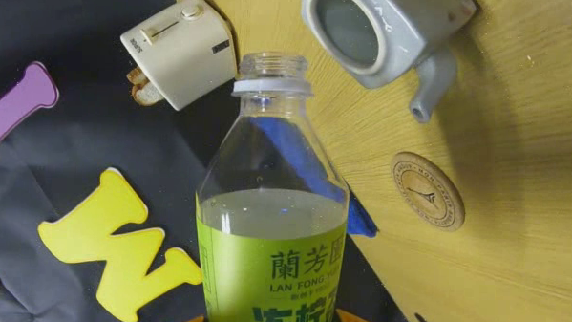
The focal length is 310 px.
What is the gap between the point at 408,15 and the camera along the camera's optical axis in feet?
0.299

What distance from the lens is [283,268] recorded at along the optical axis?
90 mm

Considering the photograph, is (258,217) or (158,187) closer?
(258,217)

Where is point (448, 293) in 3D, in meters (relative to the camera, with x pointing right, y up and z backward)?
(0.247, -0.214, -0.368)

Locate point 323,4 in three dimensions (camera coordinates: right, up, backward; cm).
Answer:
(1.7, 7.7, -11.6)

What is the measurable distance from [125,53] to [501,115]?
0.694 metres

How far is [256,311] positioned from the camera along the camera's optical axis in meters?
0.092

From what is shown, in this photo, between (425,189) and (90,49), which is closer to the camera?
(425,189)

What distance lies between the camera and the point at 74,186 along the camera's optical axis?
0.550m

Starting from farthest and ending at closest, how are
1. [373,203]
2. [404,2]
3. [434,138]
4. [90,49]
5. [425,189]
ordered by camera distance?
[90,49] > [373,203] > [425,189] > [434,138] > [404,2]

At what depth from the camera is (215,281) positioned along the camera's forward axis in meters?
0.099

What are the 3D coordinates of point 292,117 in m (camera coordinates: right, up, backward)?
(0.002, 0.017, -0.105)

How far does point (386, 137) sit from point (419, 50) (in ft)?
0.645

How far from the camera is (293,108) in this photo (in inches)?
4.13

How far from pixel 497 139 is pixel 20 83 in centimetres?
82.1

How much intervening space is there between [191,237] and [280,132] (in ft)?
1.764

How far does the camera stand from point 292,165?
0.099 meters

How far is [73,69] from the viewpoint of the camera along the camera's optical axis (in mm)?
544

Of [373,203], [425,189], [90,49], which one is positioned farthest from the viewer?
[90,49]

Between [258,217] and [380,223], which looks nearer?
[258,217]

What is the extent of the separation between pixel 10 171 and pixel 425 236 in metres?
0.861

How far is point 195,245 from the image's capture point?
57.6 cm
